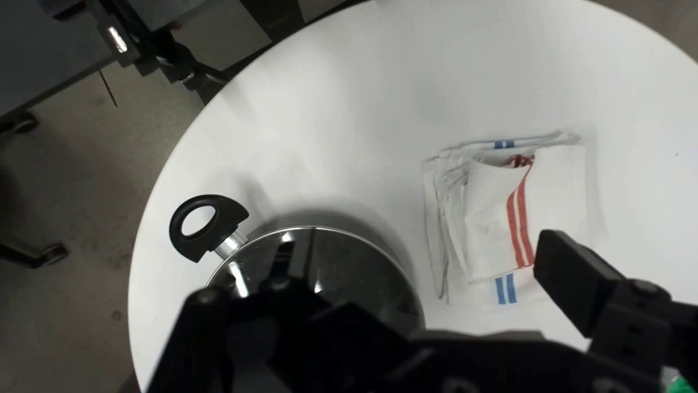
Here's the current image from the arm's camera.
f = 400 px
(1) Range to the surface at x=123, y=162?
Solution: 126.5 cm
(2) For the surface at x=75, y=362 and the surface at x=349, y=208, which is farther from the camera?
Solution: the surface at x=75, y=362
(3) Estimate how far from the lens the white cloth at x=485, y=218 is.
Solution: 47.0 cm
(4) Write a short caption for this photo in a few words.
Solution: Pot and folded striped cloths on table
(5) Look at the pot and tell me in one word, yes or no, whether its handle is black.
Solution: Yes
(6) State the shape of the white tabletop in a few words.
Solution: Round, with a curved edge
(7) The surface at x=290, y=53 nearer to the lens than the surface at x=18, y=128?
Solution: yes
